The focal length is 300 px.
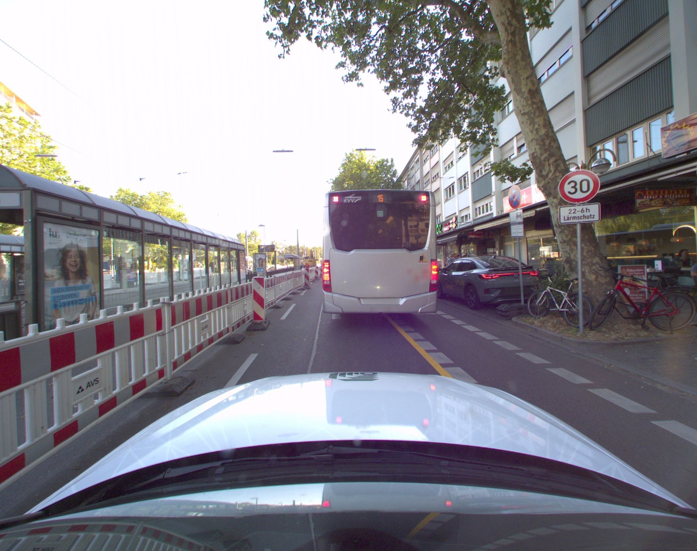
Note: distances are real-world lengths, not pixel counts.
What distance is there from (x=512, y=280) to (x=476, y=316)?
4.81ft

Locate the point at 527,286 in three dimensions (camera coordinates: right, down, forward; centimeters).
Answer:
(502, 30, 832)

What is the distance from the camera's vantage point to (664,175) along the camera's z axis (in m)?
7.32

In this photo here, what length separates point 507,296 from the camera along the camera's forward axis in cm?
820

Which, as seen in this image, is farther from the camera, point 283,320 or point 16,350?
point 283,320

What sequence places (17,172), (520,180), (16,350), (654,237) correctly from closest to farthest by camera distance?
(16,350)
(17,172)
(520,180)
(654,237)

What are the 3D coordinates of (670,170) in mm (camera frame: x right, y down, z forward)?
(7869, -2536, 7097)

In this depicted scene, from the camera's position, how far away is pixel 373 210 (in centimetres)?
631

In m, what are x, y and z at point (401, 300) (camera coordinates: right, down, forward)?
(1.15, 0.52, 6.44)

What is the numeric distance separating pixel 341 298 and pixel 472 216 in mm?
19489

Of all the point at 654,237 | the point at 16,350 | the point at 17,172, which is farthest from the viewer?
the point at 654,237

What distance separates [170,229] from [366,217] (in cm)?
606

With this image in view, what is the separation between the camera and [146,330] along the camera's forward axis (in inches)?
131

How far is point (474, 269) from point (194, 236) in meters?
9.36

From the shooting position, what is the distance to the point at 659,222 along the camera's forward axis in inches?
577

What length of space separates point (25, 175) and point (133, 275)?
358 cm

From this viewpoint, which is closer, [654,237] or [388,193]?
[388,193]

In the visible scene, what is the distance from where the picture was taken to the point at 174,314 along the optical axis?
3835 mm

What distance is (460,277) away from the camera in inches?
384

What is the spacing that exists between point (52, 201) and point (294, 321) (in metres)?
5.06

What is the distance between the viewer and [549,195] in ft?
19.5

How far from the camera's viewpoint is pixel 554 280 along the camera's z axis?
6.53m

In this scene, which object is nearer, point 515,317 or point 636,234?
point 515,317
